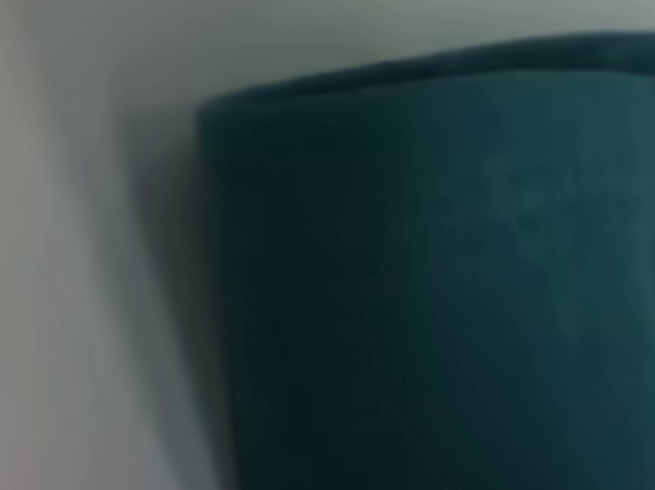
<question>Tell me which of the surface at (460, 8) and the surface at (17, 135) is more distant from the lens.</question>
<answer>The surface at (460, 8).</answer>
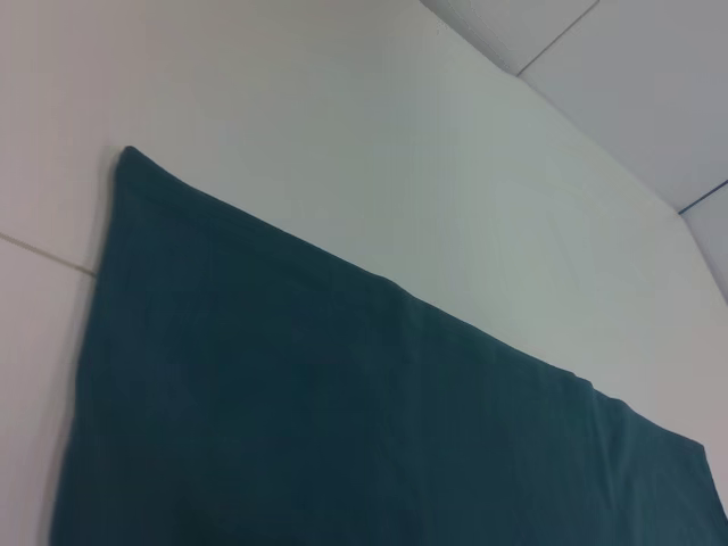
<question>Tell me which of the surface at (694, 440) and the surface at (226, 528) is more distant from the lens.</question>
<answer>The surface at (694, 440).</answer>
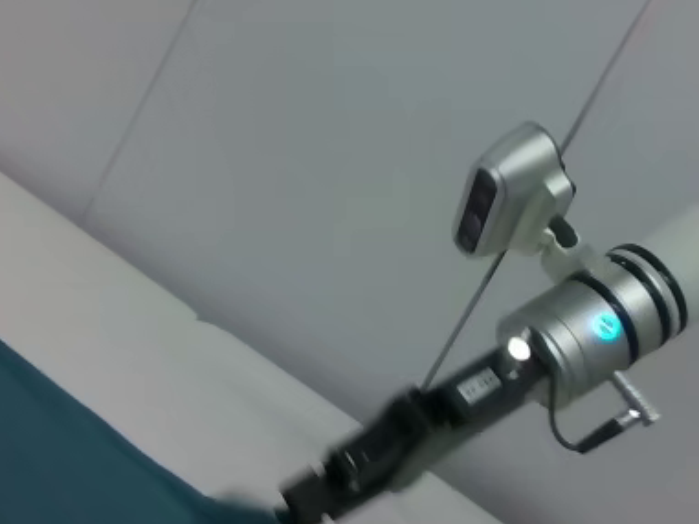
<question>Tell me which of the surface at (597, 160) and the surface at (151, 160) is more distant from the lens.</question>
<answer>The surface at (151, 160).</answer>
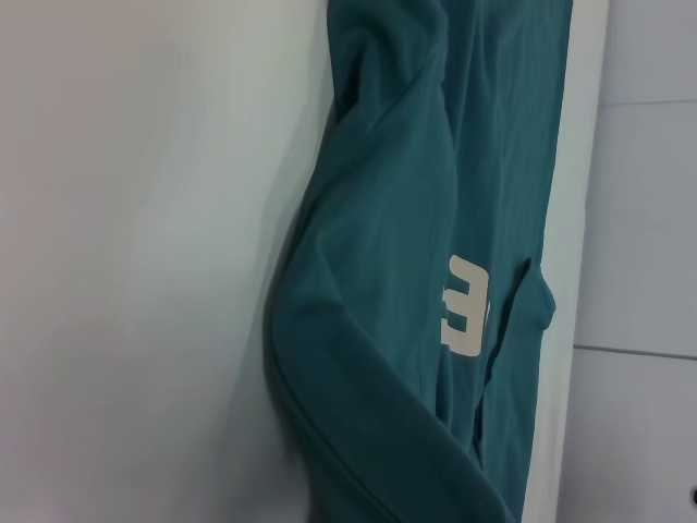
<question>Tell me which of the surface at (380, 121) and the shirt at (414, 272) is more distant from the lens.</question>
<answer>The shirt at (414, 272).</answer>
